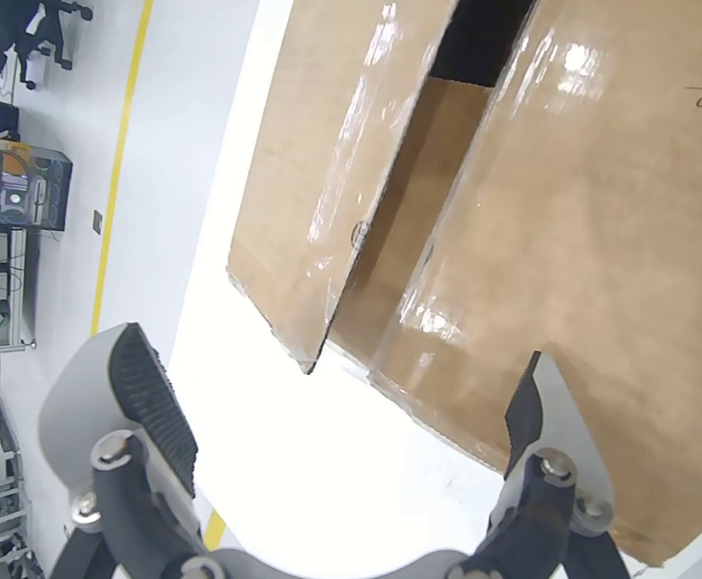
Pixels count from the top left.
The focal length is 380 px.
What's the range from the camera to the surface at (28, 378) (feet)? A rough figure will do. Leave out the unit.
10
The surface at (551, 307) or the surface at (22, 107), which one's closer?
surface at (551, 307)
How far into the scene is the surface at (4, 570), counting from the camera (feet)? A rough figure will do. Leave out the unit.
10
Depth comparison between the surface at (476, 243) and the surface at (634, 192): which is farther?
surface at (476, 243)
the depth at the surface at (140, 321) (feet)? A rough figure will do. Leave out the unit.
6
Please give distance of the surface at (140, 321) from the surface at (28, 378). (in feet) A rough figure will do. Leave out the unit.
7
